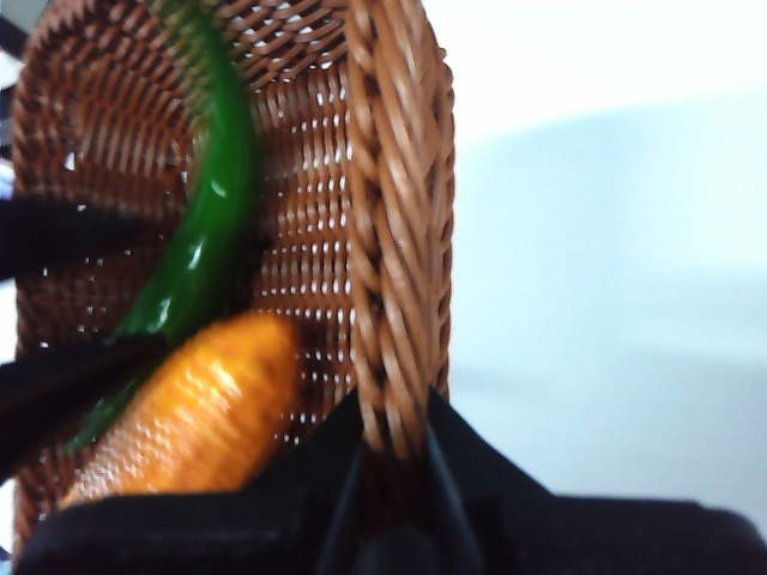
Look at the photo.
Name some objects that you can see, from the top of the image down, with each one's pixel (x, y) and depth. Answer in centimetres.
1. green chili pepper: [193, 280], 21.6 cm
2. orange vegetable: [210, 418], 17.2 cm

